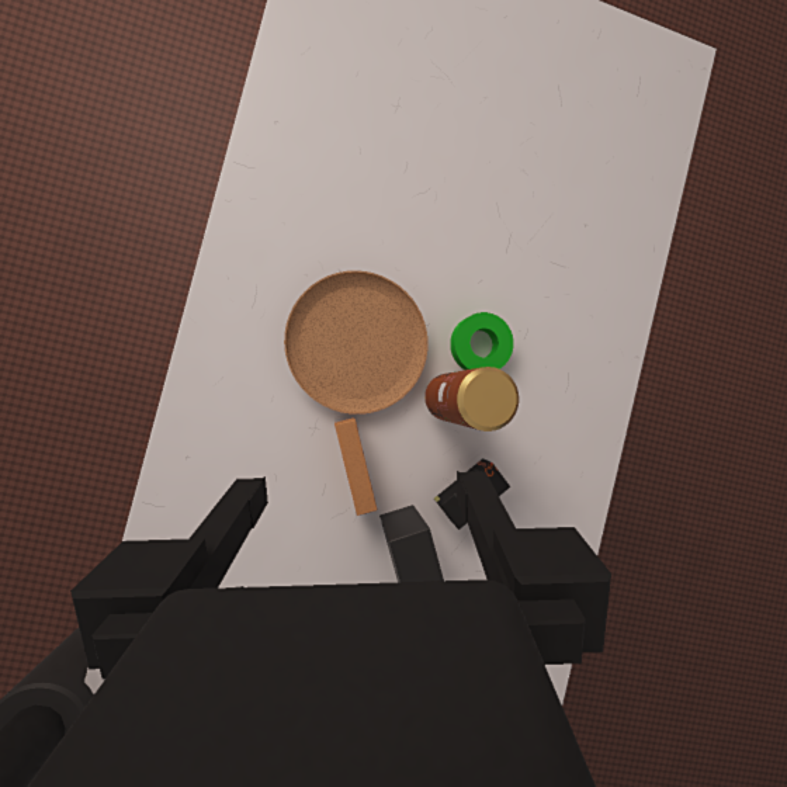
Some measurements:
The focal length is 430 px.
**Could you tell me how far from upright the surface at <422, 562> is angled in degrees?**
90 degrees

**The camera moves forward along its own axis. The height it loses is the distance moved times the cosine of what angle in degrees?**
8 degrees

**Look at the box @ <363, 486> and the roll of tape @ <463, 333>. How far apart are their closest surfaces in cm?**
12.9 centimeters

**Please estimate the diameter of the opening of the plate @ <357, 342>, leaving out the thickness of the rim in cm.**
14.8 centimeters

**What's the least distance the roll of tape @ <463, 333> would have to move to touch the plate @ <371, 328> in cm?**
2.8 centimeters

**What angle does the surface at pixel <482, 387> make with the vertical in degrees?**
90 degrees

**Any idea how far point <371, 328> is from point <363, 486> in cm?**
16.9 centimeters

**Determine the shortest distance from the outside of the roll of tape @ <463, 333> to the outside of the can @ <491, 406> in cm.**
1.0 centimeters

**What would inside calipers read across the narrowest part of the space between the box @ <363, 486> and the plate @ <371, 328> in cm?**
0.5 centimeters

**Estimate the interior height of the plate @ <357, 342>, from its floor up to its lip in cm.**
0.9 centimeters

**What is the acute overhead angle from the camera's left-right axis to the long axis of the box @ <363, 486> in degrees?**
76 degrees

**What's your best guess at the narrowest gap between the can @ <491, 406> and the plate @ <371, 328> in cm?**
1.4 centimeters

